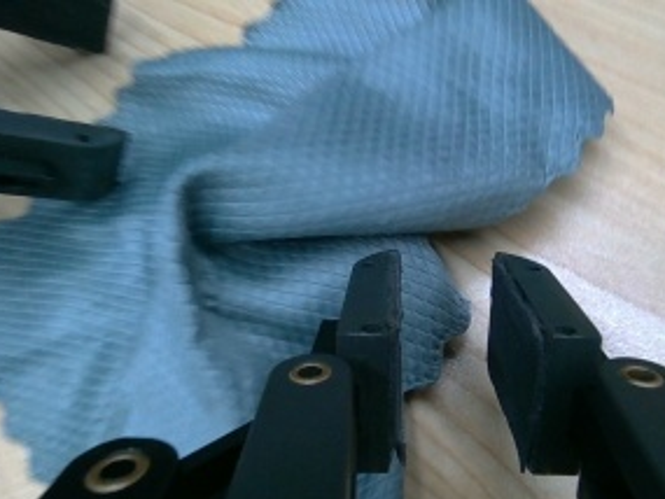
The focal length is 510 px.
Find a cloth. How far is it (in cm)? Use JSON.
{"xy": [295, 199], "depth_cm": 12.7}
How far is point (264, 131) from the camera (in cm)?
12.9
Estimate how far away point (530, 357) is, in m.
0.078
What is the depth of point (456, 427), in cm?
11.5
